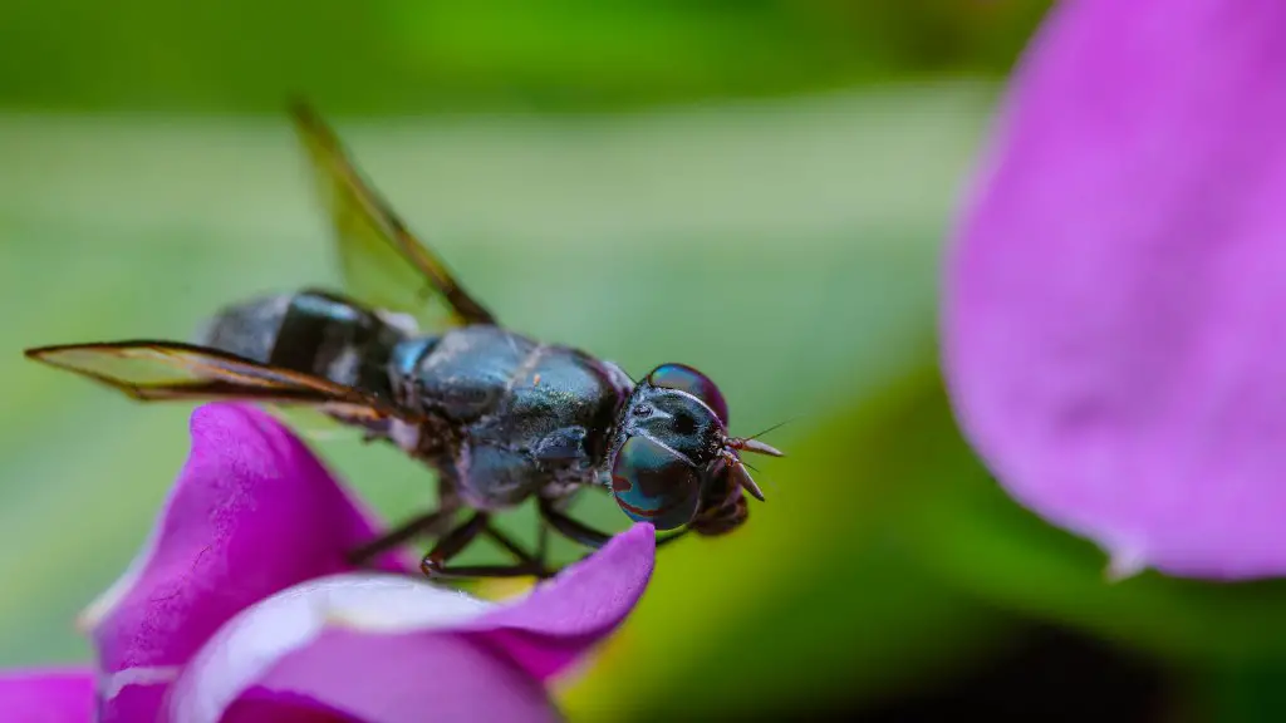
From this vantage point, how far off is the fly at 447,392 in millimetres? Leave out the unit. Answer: 39
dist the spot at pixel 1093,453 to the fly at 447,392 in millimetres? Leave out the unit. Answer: 10
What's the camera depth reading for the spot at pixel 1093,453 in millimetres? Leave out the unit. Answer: 39
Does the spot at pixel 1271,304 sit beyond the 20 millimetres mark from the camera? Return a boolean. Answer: true
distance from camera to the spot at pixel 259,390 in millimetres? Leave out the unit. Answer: 37
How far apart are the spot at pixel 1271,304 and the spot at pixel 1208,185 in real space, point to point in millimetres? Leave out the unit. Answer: 2
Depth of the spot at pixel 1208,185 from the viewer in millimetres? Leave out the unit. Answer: 39
